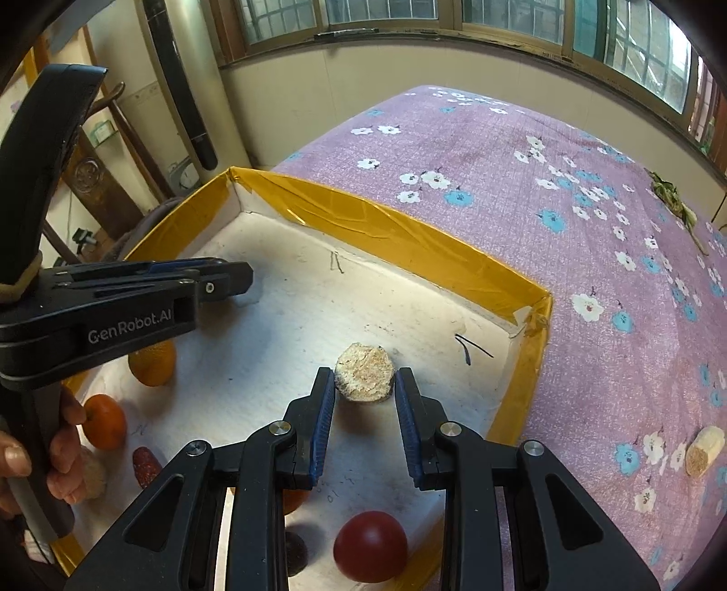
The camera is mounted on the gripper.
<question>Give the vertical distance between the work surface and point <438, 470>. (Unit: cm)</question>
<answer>approximately 5.5 cm</answer>
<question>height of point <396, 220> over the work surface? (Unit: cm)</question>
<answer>approximately 4.1 cm</answer>
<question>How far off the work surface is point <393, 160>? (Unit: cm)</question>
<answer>approximately 0.0 cm</answer>
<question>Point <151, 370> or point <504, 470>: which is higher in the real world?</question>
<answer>point <504, 470></answer>
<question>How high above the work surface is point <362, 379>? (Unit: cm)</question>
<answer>approximately 1.9 cm</answer>
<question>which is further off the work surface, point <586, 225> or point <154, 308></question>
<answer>point <154, 308></answer>
